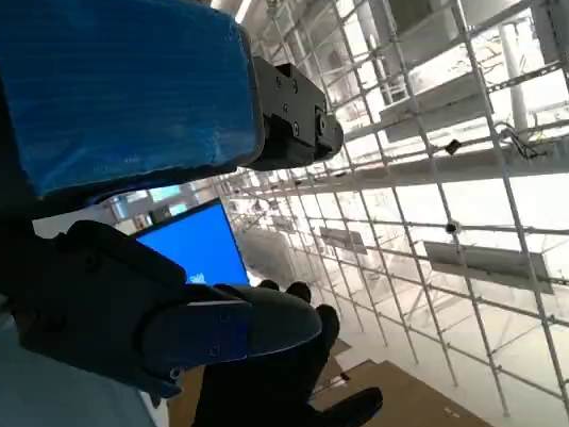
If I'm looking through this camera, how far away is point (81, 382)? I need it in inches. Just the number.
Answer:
36.0
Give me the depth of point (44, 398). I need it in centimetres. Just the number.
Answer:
89.8
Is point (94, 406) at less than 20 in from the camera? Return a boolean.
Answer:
False
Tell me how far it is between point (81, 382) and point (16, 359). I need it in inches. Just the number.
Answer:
6.0
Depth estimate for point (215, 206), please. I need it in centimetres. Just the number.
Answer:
125.2
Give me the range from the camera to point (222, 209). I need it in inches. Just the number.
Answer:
49.6
